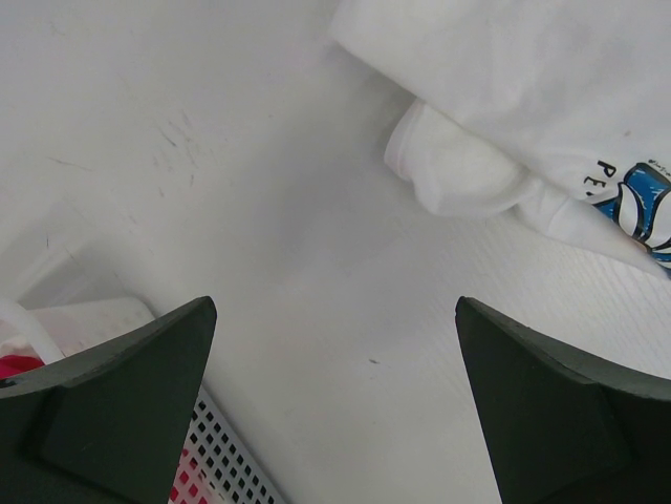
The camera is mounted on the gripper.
Estimate how far from the lens the point at <396, 192> is.
[1] 11.6 centimeters
[2] 24.3 centimeters
2
Does the point at <562, 362> lie farther from the camera than the point at <26, 32>?
[1] No
[2] Yes
1
closer one? the point at <191, 118> / the point at <632, 19>
[1] the point at <191, 118>
[2] the point at <632, 19>
2
camera to the point at <171, 459> distance pls
[1] 11.2 centimeters
[2] 7.9 centimeters
1
The point at <26, 32> is how far from the point at <562, 362>?
[1] 72.6 centimeters
[2] 20.3 centimeters
[3] 38.4 centimeters
3
How far off is the point at <127, 293> from whoever took this picture?
[1] 20.8 centimeters
[2] 33.4 centimeters
[3] 13.0 centimeters
[4] 53.5 centimeters
2
